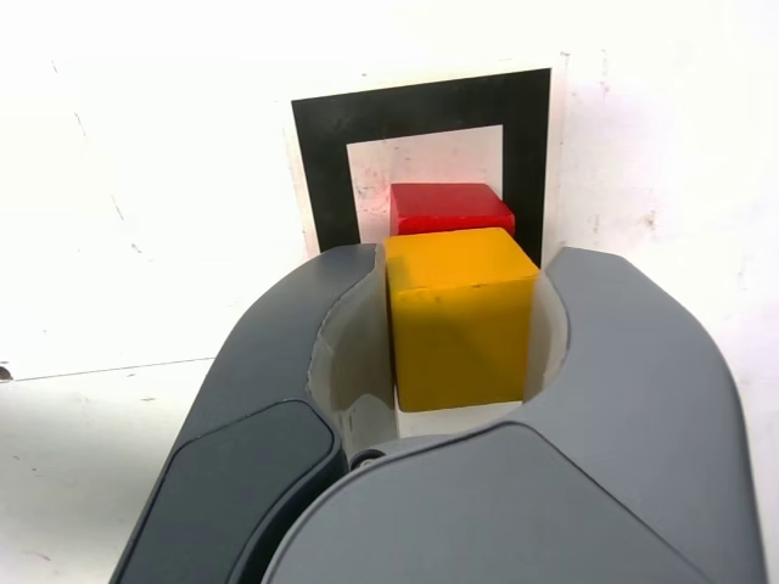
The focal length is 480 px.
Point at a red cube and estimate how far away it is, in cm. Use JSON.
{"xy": [450, 206], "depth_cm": 17.1}
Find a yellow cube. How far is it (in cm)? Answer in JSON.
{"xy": [460, 318], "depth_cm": 12.0}
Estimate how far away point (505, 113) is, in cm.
18.3
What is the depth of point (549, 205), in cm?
20.2
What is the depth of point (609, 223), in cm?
20.7
